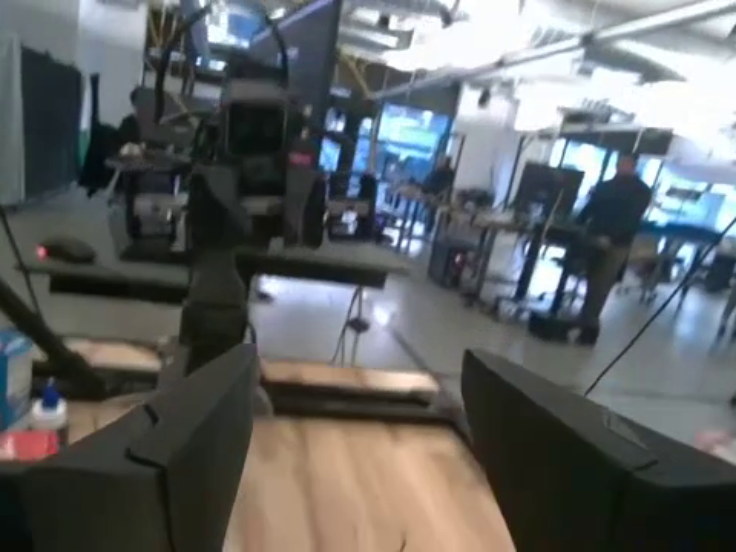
farther from camera: the surface at (22, 181) than the surface at (515, 442)? Return a boolean.

True

Answer this for the image: the surface at (51, 298) closer to the camera than the surface at (735, 431)? Return a boolean.

True

Please report the distance between the lens and the surface at (446, 118). Answer in a sentence.

That's 4.828 meters.

Please tell me the depth of the surface at (221, 213) as seen from the camera. Answer in a sentence.

That's 0.328 meters.

does the camera sit more than 1 meter from the surface at (405, 488)
Return a boolean.

False

how far between the surface at (22, 181) and the surface at (51, 298)
Answer in a sentence.

I get 4.159 meters.

